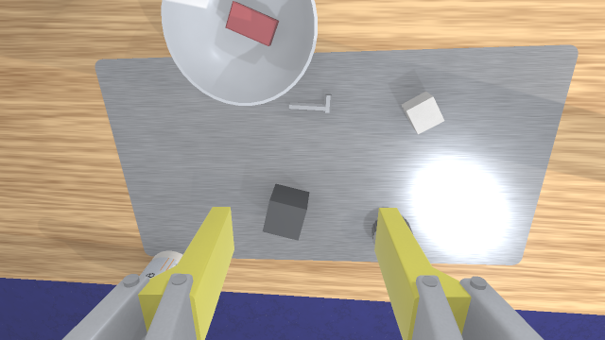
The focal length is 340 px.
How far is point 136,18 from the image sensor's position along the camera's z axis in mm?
368

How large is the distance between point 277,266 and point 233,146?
190 millimetres

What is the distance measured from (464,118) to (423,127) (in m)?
0.060

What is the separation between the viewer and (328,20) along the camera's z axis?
13.89 inches

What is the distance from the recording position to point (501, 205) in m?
0.420

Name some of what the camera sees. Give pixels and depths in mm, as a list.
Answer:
- cube (423,112): 353 mm
- bowl (237,55): 370 mm
- hex key (314,107): 383 mm
- block (251,24): 340 mm

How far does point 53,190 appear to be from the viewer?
0.467 metres

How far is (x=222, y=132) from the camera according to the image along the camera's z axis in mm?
412

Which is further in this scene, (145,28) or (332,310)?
(332,310)

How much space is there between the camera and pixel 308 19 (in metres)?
0.323

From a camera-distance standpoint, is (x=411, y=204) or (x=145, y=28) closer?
(x=145, y=28)

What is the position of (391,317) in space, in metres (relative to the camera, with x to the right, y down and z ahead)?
(0.433, 0.718, 1.631)

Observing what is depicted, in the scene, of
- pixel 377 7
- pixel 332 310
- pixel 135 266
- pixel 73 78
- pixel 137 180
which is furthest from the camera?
pixel 332 310

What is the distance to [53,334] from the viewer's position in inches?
74.29

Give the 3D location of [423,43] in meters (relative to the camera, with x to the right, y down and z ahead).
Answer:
(0.127, -0.133, 0.354)

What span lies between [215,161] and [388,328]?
5.118ft

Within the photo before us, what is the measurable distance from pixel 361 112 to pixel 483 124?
13.8 cm

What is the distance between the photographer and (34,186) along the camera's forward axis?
46.7 centimetres
